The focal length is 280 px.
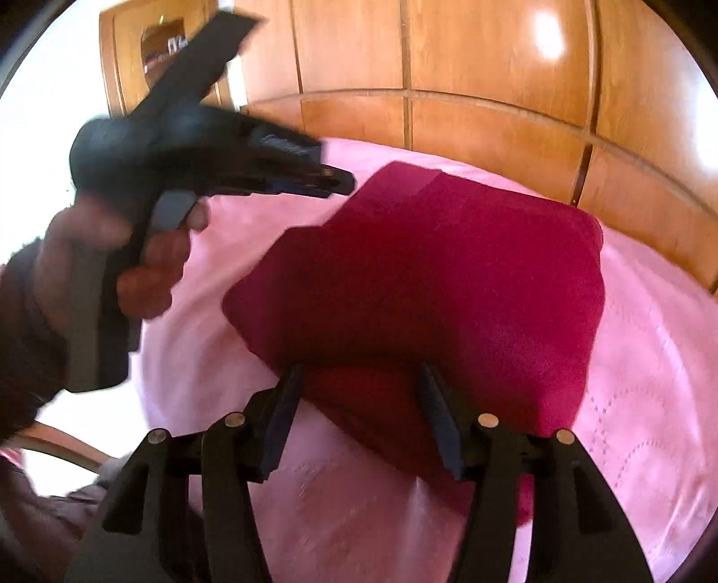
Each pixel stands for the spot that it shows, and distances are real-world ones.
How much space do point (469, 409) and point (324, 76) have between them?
777mm

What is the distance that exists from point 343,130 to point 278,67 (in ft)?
1.07

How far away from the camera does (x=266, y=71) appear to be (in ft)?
2.07

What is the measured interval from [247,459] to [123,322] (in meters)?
0.11

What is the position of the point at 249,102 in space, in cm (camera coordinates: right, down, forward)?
(-38.9, -70.0, 76.0)

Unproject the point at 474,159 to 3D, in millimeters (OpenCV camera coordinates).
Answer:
(246, -291, 499)

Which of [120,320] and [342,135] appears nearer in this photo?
[120,320]

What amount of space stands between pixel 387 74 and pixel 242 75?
61.0 centimetres

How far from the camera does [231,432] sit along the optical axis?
6.9 centimetres

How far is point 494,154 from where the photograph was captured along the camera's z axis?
1.527 ft

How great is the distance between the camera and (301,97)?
25.02 inches

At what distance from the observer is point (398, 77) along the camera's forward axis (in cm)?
45.7

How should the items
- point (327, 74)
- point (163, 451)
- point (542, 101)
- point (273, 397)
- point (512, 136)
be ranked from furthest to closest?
point (327, 74), point (512, 136), point (542, 101), point (273, 397), point (163, 451)

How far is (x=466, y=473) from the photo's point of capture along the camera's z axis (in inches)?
2.45

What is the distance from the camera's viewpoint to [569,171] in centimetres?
36.9

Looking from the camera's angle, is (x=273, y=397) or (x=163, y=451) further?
(x=273, y=397)

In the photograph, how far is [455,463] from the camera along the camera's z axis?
0.07 metres

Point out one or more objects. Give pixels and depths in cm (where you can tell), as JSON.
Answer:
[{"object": "wooden headboard", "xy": [493, 126], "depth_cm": 43.2}, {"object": "pink bedspread", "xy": [650, 359]}]
